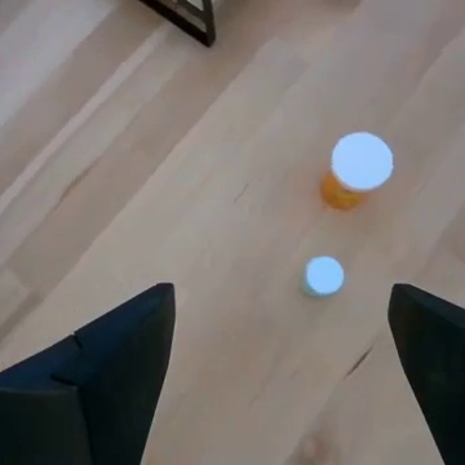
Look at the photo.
The breadth of the white cap at column 361, row 156 is about 4.4 cm.
The scene depth at the white cap at column 361, row 156 is 30.8 cm.
